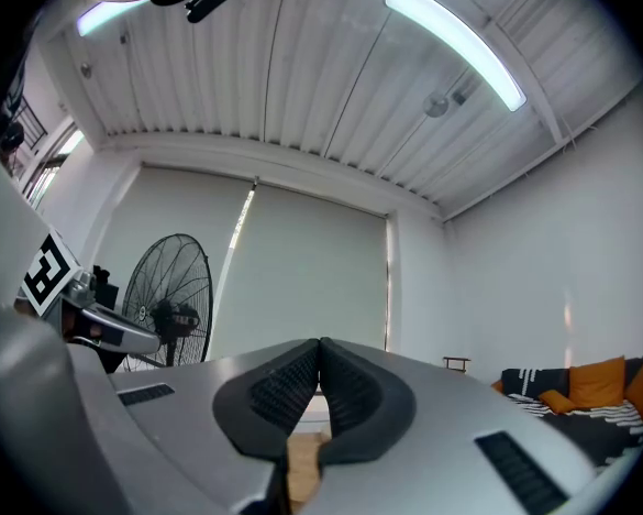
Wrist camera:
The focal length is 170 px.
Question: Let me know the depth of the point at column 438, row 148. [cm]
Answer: 151.8 cm.

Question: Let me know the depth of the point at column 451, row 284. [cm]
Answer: 211.0 cm.

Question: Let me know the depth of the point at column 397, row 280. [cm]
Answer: 190.4 cm.

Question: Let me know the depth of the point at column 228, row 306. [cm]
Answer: 140.2 cm.

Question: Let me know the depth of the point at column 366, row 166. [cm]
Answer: 200.2 cm.

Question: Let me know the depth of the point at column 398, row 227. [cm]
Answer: 209.6 cm.

